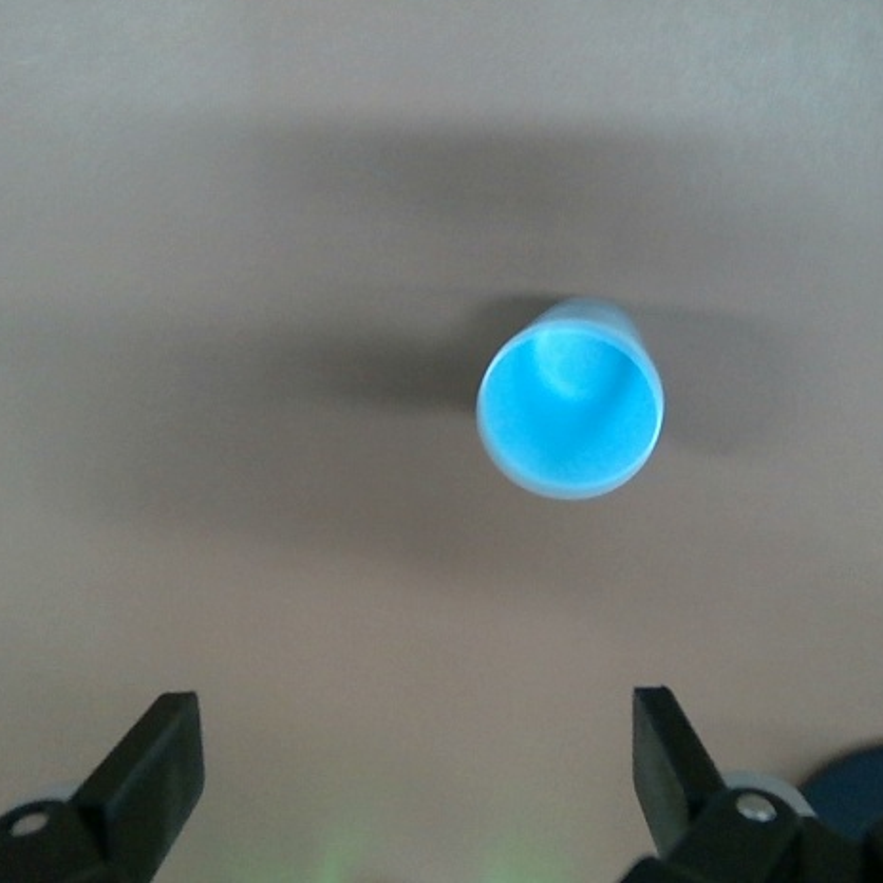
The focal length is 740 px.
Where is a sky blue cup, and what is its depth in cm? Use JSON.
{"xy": [570, 403], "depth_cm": 39.0}
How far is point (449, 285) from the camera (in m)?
0.382
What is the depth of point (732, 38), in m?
0.311
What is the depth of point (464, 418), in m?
0.410
